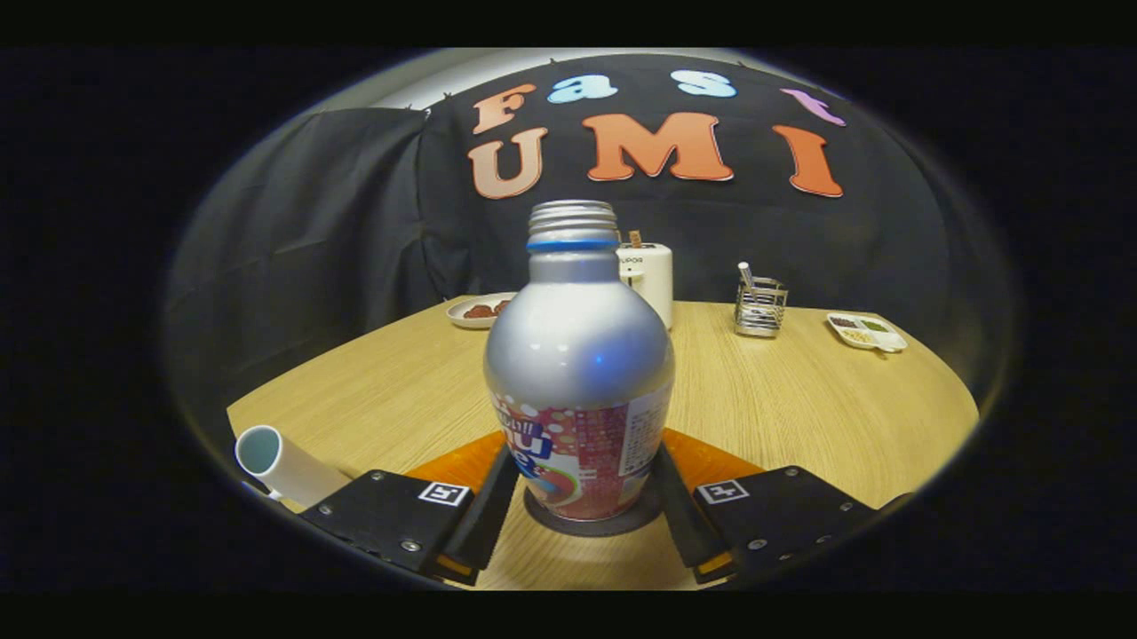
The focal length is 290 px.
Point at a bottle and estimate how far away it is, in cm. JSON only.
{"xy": [578, 347], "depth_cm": 8.0}
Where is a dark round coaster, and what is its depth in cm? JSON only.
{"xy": [570, 529], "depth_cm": 13.4}
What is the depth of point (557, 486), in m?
0.101
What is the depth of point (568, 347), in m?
0.080
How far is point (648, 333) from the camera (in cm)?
8.9
